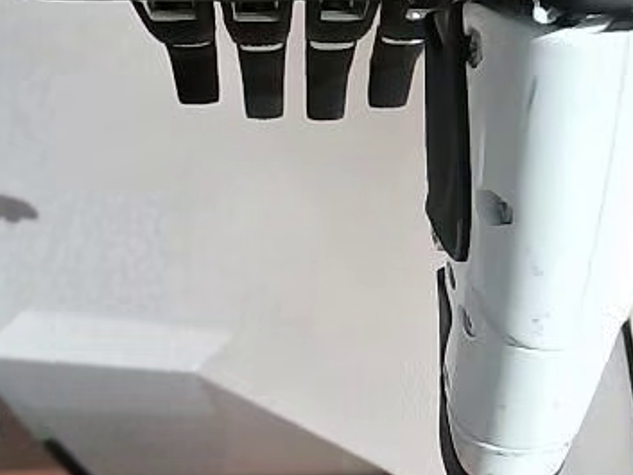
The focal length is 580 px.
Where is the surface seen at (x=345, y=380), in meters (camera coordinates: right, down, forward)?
(0.047, 0.236, 1.026)

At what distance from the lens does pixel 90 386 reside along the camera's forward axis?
0.734 meters

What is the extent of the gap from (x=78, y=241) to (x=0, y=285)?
0.323 feet

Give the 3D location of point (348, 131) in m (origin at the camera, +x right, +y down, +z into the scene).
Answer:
(0.059, -0.194, 1.046)

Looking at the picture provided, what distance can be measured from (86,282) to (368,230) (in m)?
0.516

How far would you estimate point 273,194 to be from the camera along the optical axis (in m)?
0.928

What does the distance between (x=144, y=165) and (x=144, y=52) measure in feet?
0.519

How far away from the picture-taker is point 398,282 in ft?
3.689

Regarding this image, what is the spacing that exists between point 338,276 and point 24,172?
0.534 meters

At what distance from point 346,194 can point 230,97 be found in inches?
11.29

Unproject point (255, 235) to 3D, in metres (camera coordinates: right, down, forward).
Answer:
(-0.095, -0.005, 0.905)

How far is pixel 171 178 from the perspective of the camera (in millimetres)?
808

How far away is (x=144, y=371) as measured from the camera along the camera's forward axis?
2.581 ft

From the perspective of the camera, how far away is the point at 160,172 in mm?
797

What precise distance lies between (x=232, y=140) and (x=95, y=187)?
22.2 cm

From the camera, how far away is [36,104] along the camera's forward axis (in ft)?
2.242

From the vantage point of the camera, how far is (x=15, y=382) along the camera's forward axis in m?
0.676

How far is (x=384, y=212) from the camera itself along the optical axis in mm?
1106
